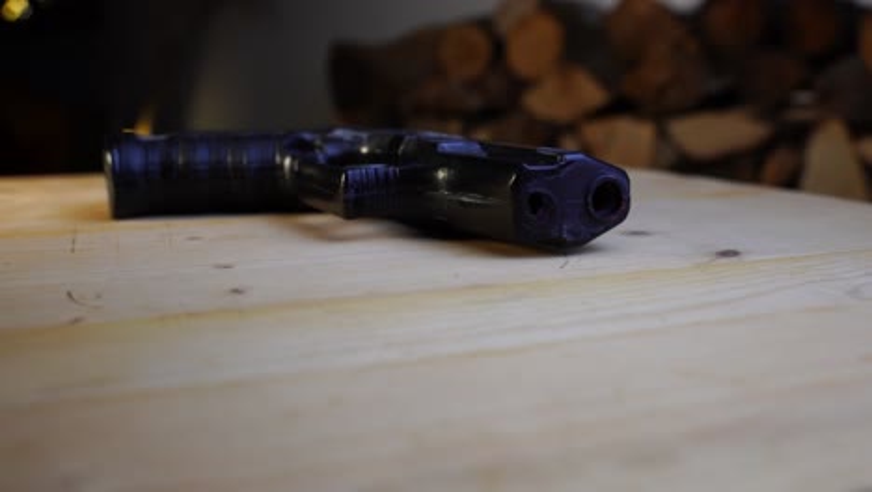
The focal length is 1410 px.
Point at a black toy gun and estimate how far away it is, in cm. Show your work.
Location: (373, 181)
Endpoints: (105, 166), (626, 196)
Size in pixels = sqrt((626 - 105)^2 + (196 - 166)^2) = 522 px
Real size: about 16.5 cm
Distance = focal length * real size / size in pixels = 1410 * 16.5 / 522 = 44.6 cm
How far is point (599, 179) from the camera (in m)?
0.411
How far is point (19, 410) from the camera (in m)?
0.305
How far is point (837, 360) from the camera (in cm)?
32.7
